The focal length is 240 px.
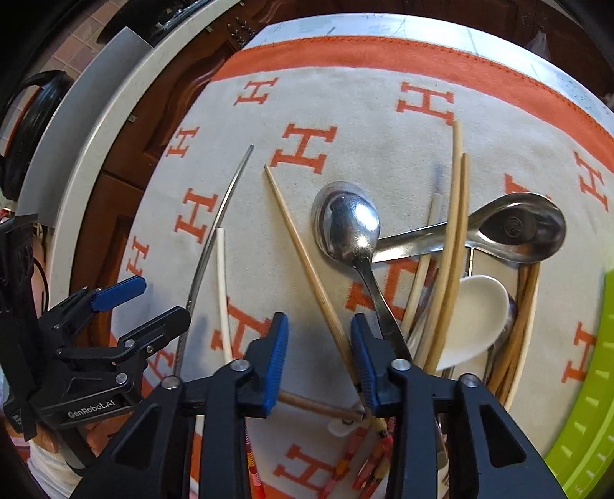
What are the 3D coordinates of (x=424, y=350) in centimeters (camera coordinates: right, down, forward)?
(5.1, 4.1, 9.8)

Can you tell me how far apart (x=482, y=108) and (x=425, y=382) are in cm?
20.4

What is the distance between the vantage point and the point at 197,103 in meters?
0.24

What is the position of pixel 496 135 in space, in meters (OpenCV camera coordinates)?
(0.136, -0.098, 0.120)

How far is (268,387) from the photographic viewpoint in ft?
0.23

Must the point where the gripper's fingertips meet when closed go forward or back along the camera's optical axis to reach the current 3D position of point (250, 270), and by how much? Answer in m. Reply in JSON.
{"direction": "forward", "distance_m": 0.033}

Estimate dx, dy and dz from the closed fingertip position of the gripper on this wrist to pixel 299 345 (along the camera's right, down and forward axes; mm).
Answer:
(-12, 15, 14)

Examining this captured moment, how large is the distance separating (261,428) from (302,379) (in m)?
0.06

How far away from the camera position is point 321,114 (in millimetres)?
167

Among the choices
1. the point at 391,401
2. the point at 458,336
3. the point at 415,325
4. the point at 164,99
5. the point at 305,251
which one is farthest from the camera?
the point at 164,99

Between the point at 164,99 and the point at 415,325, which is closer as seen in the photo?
the point at 415,325

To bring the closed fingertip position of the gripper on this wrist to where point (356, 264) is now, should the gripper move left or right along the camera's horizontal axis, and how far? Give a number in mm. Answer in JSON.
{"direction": "right", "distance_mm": 20}

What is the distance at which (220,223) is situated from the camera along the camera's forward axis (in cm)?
17.9

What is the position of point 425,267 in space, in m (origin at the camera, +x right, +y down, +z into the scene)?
(0.062, 0.002, 0.126)

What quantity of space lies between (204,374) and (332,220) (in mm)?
156

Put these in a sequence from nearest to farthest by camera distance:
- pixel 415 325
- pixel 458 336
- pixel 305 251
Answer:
pixel 458 336
pixel 415 325
pixel 305 251

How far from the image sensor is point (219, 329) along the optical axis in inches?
6.45

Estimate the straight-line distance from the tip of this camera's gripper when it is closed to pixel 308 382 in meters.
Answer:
0.04

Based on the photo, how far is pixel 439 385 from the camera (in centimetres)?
6.9

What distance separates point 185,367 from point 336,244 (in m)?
0.17

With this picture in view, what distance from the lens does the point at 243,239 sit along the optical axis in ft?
0.55

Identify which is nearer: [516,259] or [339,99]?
[516,259]

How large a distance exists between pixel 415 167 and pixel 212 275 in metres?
0.17

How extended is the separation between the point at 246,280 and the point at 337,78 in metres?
0.20

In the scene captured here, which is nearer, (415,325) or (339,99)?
(415,325)

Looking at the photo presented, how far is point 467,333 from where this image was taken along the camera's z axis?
98 mm

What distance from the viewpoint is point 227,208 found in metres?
0.18
